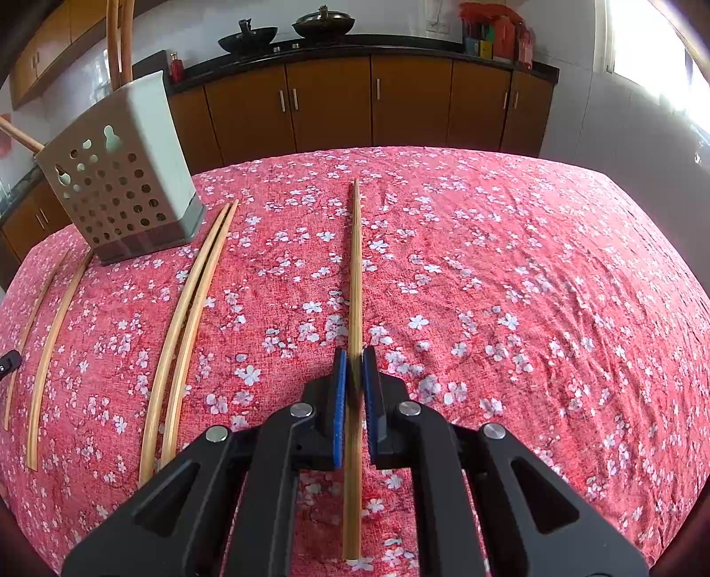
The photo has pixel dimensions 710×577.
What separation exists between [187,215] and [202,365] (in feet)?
0.439

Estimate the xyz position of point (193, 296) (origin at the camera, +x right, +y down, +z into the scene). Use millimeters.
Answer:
(-107, 5, 160)

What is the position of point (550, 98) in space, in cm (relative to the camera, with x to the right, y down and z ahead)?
(119.0, -115.6, 103.4)

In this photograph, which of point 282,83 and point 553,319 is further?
point 282,83

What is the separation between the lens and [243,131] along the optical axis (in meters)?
1.054

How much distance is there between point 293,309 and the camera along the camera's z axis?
0.495ft

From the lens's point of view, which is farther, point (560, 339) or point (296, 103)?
point (296, 103)

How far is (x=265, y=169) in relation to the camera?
0.890 feet

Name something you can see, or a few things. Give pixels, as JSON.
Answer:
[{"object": "grey perforated utensil holder", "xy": [120, 187]}]

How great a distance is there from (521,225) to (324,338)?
0.625 feet

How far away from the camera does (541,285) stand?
157 millimetres

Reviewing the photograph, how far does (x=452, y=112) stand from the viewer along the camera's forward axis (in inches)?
44.80

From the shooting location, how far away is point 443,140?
1267 mm

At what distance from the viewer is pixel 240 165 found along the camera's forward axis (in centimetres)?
28.7

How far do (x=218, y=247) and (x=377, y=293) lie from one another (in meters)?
0.122

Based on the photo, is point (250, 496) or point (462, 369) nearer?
point (250, 496)

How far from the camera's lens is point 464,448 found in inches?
2.61

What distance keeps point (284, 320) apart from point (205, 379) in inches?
2.17
